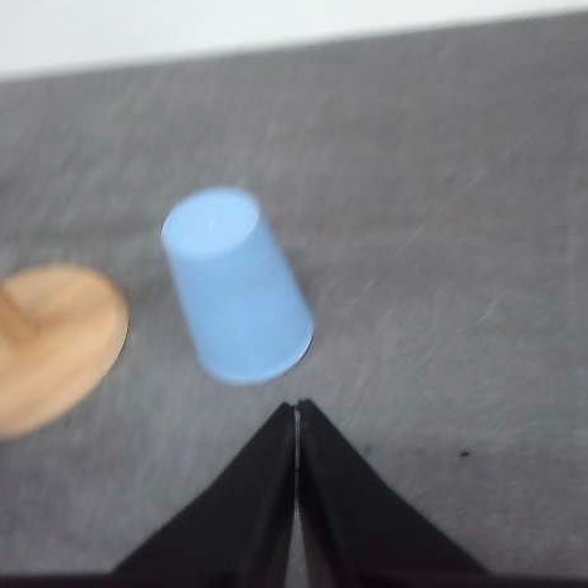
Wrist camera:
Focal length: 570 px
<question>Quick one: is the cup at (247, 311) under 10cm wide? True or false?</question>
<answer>true</answer>
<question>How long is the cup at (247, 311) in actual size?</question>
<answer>Around 12.6cm long.</answer>
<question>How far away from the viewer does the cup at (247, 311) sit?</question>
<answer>33.3cm or so.</answer>
